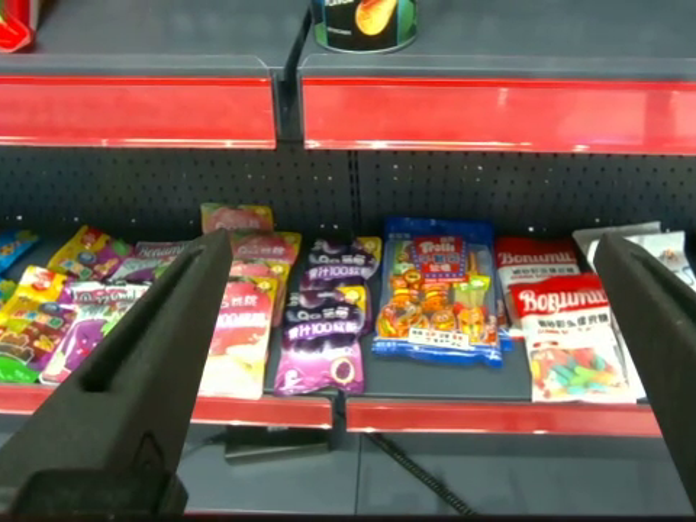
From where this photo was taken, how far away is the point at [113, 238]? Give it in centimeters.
82.5 centimeters
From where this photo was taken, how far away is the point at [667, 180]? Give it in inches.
25.7 inches
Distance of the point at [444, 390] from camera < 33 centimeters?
nope
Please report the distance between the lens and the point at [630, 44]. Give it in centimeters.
27.5 centimeters
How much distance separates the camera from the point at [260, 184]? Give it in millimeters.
728 millimeters
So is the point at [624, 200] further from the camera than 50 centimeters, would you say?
yep
